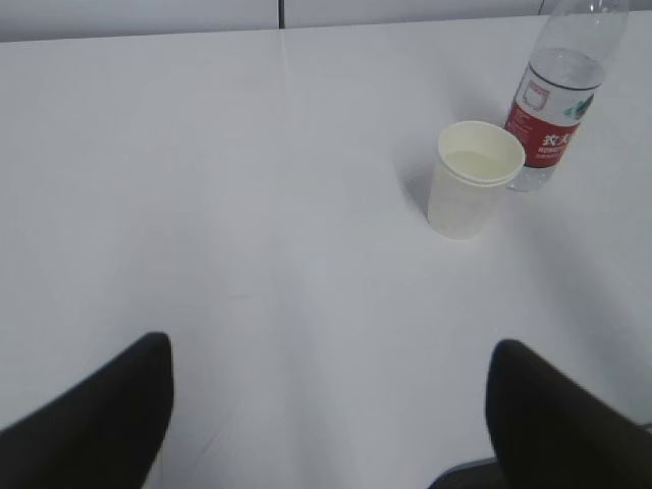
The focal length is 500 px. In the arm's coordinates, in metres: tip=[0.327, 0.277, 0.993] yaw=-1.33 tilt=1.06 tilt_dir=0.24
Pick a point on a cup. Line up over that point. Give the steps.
Cup: at (469, 182)
Going straight down, the gripper lands: below the picture
Offset right in the picture: about 0.112 m
Offset up in the picture: about 0.234 m
Picture right, in the arm's axes = (cos(yaw), sin(yaw)) = (cos(-1.33), sin(-1.33)) = (0.238, -0.971)
Picture up, in the arm's axes = (-sin(yaw), cos(yaw)) = (0.971, 0.238)
Move = offset right * picture right + offset up * picture up = 0.112 * (0.238, -0.971) + 0.234 * (0.971, 0.238) = (0.254, -0.053) m
Target = tip + move = (0.327, 0.277) + (0.254, -0.053) = (0.581, 0.224) m
Distance to move = sqrt(0.254^2 + (-0.053)^2) = 0.259 m
Lined up before the move (within 0.02 m)? 0.259 >= 0.02, so no
